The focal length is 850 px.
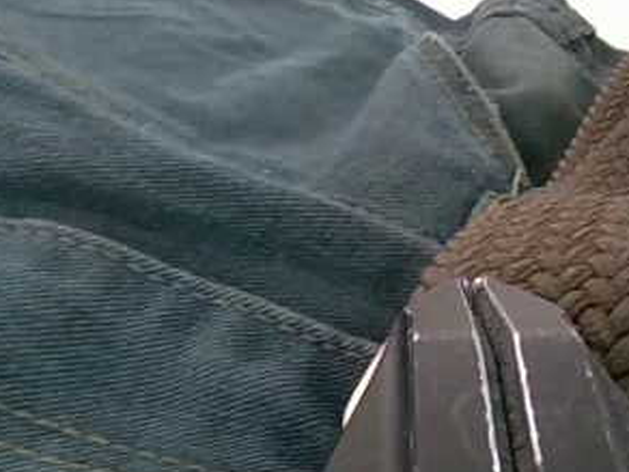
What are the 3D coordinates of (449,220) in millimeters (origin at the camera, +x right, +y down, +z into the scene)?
(31, -3, 192)

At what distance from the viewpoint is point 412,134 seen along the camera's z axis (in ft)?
0.707

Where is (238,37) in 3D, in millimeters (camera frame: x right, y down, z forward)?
(-24, -64, 281)

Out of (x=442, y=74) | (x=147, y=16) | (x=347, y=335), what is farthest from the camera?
(x=147, y=16)

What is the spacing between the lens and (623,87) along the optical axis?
0.586ft

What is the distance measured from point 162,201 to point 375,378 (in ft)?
0.353

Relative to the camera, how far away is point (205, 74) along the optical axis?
0.834 ft

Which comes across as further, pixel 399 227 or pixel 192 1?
pixel 192 1

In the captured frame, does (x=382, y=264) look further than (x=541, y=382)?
Yes

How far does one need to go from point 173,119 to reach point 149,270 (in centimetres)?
7.4

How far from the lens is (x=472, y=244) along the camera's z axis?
12.5 centimetres

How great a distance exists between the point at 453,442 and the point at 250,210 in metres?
0.117

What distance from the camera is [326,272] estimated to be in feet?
0.559

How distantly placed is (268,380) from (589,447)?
0.091 m

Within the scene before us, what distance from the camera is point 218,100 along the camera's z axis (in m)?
0.243

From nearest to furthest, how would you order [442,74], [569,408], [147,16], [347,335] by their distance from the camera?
[569,408] → [347,335] → [442,74] → [147,16]

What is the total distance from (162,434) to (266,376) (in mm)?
21

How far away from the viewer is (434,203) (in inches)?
7.72

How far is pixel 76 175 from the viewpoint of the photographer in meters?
0.177

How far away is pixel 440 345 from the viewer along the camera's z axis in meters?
0.073

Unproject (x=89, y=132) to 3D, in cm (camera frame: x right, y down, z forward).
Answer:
(-4.7, -2.2, 18.6)

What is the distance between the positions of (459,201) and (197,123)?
0.074 meters
